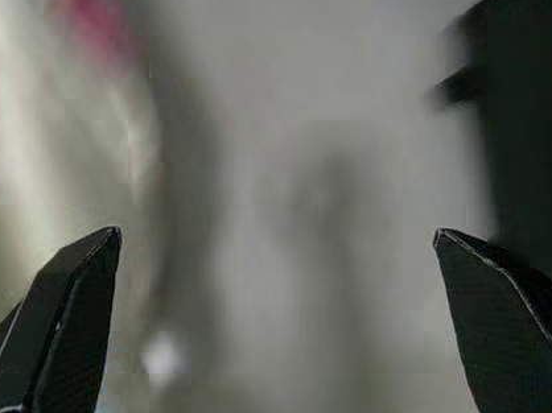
pixel (56, 308) z distance from camera	79mm
sensor-to-pixel (45, 395) distance	70mm
range delta pixel (472, 239) minus pixel (81, 269)	24mm
camera-to-pixel (122, 191) distance	414mm
